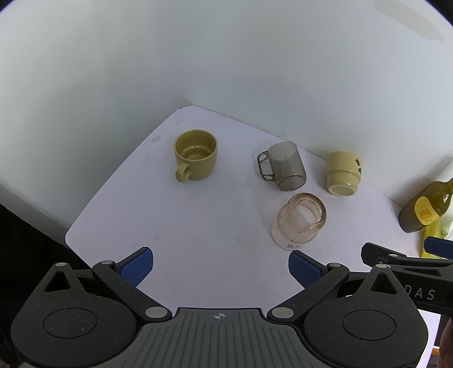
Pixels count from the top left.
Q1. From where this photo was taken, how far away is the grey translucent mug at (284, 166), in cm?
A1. ~41.9 centimetres

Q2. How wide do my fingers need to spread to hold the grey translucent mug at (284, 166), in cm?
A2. ~9.4 centimetres

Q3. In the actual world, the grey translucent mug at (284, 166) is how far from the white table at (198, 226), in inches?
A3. ~8.3 inches

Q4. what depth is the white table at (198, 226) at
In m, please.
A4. ~0.399 metres

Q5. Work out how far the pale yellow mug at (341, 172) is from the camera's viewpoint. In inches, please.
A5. ~15.9 inches

